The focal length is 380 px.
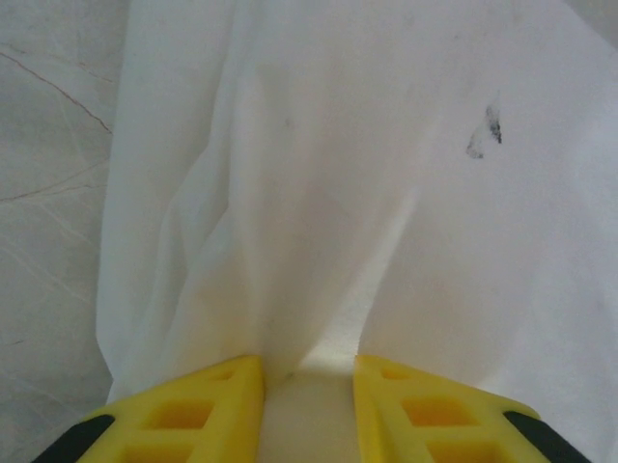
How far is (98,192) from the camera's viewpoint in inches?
3.54

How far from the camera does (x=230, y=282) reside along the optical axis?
0.324ft

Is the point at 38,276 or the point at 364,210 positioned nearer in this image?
the point at 38,276

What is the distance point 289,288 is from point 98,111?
0.215 feet

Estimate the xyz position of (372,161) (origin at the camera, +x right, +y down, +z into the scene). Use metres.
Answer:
(0.021, -0.022, 0.117)

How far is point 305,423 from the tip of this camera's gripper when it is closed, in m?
0.017

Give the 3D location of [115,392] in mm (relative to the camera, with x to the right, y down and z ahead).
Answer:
(-44, 37, 88)

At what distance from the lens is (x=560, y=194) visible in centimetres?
13.8

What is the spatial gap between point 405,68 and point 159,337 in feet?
0.361

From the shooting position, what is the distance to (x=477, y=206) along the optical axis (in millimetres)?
131

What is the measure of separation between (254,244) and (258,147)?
0.088 feet

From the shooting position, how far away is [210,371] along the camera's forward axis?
0.080 meters

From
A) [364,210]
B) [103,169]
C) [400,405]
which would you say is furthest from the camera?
[364,210]

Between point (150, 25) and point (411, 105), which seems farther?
point (411, 105)

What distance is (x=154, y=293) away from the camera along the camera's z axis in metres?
0.094

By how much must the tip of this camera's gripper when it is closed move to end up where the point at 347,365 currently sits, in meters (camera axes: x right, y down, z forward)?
(0.012, 0.002, 0.014)

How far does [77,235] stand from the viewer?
0.088 metres

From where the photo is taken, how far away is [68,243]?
87mm

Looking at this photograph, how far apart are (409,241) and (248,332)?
0.057 metres

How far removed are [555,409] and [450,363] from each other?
2.11 inches

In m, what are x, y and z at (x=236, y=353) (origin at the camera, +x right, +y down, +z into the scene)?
(-0.018, 0.031, 0.098)

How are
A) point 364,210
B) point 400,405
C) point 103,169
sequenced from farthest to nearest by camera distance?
point 364,210, point 103,169, point 400,405

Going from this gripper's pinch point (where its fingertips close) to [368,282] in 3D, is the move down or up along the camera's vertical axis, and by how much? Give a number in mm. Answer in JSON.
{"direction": "up", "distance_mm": 20}

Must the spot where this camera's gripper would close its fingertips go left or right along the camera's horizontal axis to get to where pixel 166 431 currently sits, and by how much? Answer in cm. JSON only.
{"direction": "left", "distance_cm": 2.2}

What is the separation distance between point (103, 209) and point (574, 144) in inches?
6.16

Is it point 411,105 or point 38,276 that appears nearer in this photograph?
point 38,276

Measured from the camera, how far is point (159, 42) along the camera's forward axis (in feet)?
0.323
